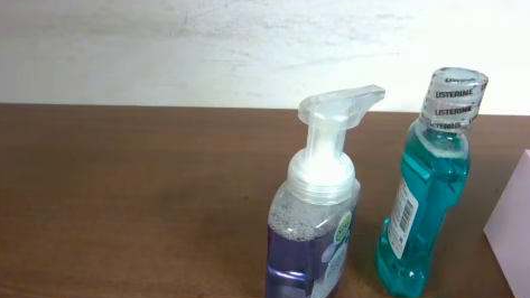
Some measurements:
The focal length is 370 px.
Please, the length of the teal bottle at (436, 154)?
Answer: Maybe 173 millimeters.
